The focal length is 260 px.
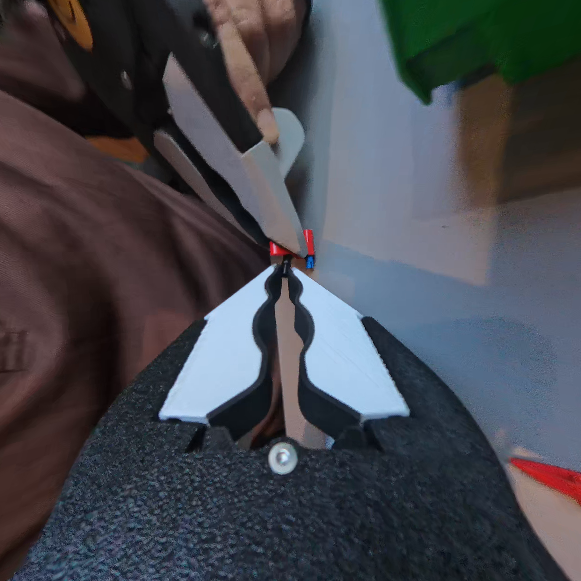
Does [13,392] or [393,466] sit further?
[13,392]

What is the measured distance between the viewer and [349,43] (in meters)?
0.141

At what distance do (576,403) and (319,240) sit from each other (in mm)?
128

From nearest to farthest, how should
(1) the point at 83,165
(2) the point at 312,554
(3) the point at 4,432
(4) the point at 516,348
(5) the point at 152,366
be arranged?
1. (2) the point at 312,554
2. (5) the point at 152,366
3. (4) the point at 516,348
4. (3) the point at 4,432
5. (1) the point at 83,165

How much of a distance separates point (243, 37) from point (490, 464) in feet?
0.557

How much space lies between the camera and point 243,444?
294mm

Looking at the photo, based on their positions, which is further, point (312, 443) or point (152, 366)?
point (312, 443)

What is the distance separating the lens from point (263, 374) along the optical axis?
73mm

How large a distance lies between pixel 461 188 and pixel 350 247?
2.23 inches

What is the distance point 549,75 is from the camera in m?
0.089

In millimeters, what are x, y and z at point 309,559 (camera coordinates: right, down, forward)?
(3, 42, 39)

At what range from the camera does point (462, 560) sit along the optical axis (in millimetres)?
39

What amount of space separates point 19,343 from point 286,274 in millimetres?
181

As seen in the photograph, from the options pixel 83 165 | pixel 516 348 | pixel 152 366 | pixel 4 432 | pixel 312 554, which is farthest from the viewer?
pixel 83 165

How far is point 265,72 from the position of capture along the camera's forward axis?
5.28 inches

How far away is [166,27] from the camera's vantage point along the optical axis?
8.7 centimetres

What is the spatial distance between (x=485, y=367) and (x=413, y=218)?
0.070 metres

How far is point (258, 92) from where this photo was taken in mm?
114

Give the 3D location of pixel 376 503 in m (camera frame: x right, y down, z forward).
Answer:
(0.015, 0.038, 0.045)

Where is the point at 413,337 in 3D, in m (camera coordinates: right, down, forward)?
(0.059, 0.023, 0.125)

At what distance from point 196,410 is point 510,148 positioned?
136 millimetres

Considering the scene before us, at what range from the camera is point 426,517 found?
0.044 meters
